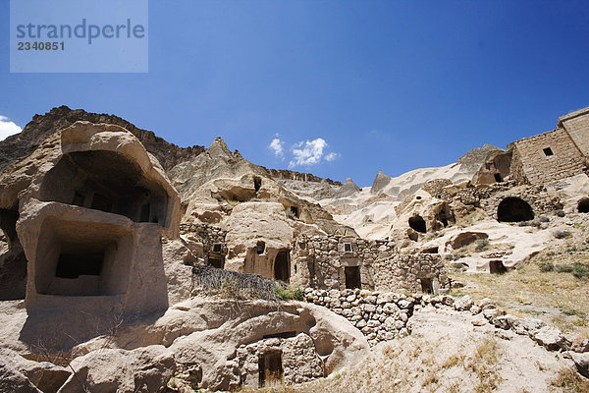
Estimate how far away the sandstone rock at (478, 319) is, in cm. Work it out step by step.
Edges: (470, 321), (488, 321)
Physical size ≈ 39.5 cm
Apparent size = 488 - 470 = 18 px
Focal length ≈ 300 px
Depth = focal length · physical size / apparent size = 300 · 39.5 / 18 = 658.3 cm
